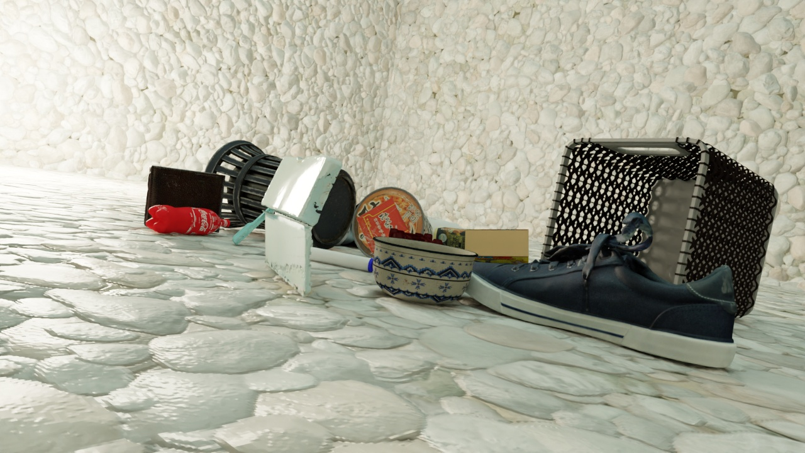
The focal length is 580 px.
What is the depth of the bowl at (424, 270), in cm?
62.9
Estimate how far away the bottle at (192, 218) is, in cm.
88.6
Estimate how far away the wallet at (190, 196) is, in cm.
93.0
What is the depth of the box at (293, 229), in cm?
61.1
